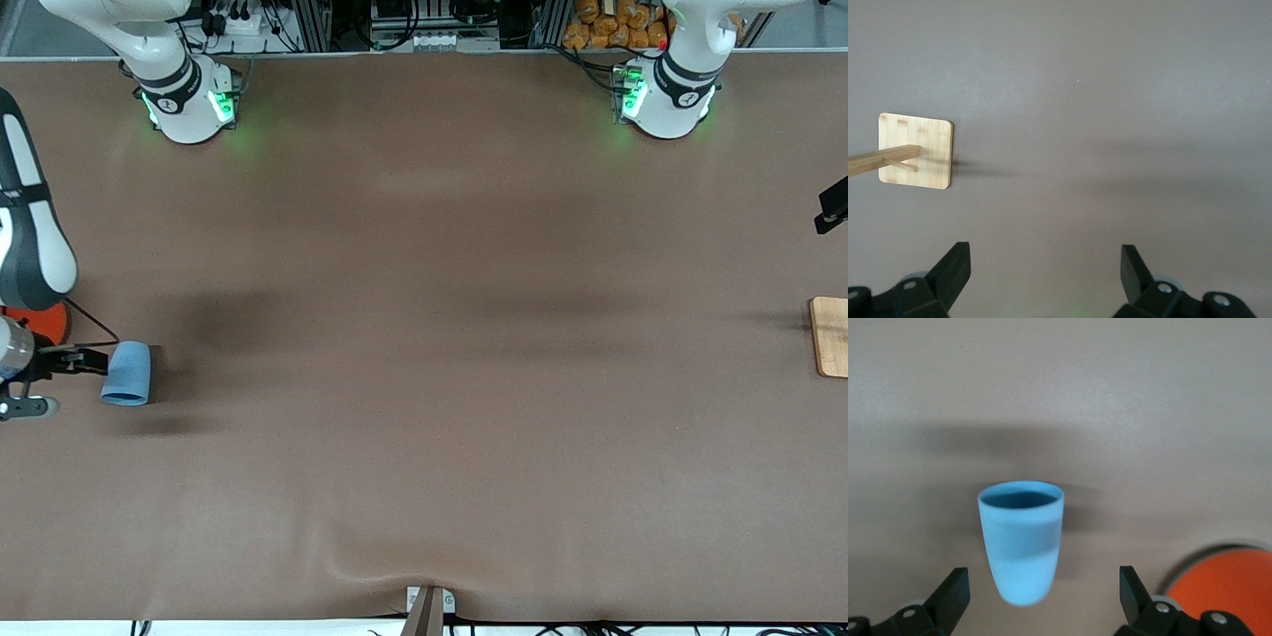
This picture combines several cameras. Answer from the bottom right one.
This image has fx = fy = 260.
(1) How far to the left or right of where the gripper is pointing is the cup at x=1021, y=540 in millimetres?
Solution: 22 mm to the left
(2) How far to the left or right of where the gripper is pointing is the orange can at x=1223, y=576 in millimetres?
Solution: 168 mm to the right
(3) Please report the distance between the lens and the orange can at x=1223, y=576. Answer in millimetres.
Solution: ~246 mm
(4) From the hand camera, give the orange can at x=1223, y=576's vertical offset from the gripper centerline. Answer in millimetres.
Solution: 45 mm down
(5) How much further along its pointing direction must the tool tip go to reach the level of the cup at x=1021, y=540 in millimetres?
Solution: ~53 mm
